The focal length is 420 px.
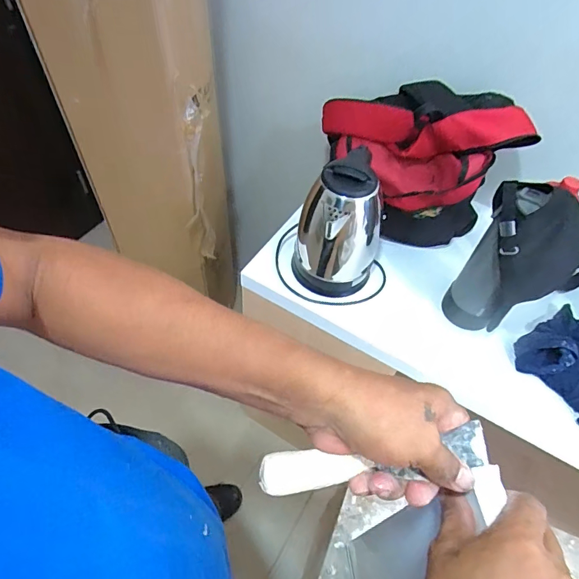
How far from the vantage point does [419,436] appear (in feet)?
0.893

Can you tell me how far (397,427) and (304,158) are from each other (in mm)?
1283

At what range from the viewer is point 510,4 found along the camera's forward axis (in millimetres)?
1090

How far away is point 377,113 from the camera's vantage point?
31.51 inches

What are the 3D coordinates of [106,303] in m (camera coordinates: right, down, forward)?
(-0.130, 0.010, 0.300)

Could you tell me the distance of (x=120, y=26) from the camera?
825mm

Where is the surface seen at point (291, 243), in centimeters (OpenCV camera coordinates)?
(0.4, -9.4, 85.9)

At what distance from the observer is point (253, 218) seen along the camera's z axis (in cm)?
165.3

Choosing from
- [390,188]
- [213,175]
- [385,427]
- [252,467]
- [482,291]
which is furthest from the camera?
[252,467]

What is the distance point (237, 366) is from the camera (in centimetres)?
29.1

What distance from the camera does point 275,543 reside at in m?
1.225

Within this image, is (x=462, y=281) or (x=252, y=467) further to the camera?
(x=252, y=467)

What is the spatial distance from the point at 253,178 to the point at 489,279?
3.438 ft

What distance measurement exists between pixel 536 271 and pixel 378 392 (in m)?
0.466

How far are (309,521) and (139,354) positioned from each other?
1.138 meters

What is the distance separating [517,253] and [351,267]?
296mm

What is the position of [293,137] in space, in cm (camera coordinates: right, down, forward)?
(1.4, -49.2, 137.1)

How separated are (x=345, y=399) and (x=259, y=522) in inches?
45.98

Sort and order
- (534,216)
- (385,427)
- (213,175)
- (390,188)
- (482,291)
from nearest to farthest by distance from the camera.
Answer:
(385,427) → (534,216) → (482,291) → (390,188) → (213,175)

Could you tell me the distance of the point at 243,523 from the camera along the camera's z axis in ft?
4.136

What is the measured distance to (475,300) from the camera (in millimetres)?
734

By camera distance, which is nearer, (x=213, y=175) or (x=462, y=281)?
(x=462, y=281)

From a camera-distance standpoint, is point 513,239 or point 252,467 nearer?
point 513,239
